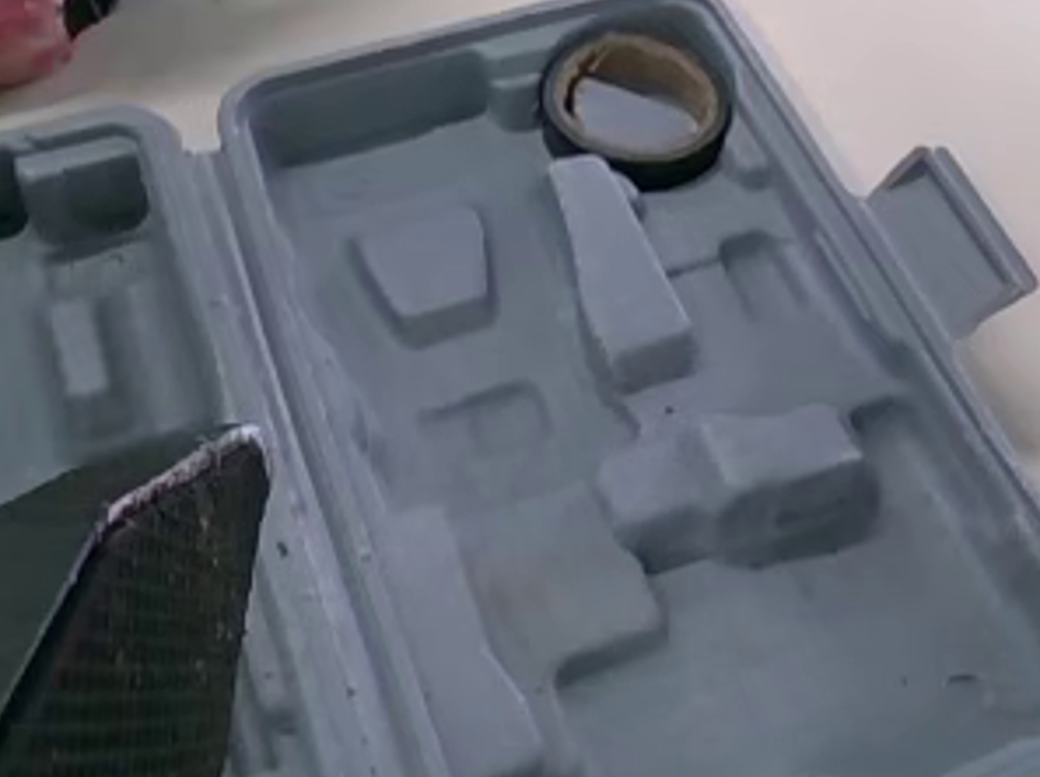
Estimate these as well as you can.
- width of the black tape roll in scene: 1.8 inches
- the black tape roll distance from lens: 12.9 inches
